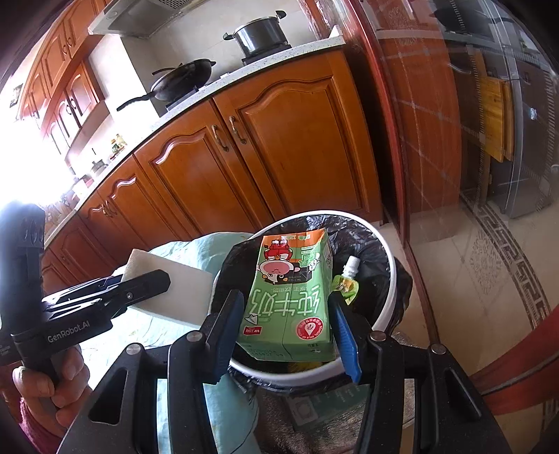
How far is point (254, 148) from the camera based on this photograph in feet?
2.321

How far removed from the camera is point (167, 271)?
161 millimetres

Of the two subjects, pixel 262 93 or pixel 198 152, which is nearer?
pixel 262 93

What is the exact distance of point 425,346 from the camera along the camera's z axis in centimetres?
48.9

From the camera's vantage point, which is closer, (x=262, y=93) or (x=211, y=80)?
(x=262, y=93)

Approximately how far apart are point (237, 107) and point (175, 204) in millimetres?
540

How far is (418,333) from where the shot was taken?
52.8cm

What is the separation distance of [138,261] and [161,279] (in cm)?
2.9

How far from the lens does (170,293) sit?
15.6 centimetres

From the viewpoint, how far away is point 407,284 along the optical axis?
0.176m

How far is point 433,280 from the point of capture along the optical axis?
0.476m

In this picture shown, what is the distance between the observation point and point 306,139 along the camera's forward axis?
67.0 cm

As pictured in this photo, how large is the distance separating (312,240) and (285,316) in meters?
0.057

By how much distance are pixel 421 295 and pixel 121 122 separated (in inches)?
67.78

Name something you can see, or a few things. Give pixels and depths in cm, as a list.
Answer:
- green milk carton (290, 300): 11.4 cm

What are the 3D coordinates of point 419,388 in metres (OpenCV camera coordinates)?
(0.053, 0.058, 0.056)

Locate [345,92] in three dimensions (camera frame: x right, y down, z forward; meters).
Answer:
(0.192, -0.460, 0.535)

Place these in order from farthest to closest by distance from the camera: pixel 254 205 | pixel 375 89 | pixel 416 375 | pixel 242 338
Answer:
pixel 254 205 > pixel 375 89 > pixel 242 338 > pixel 416 375
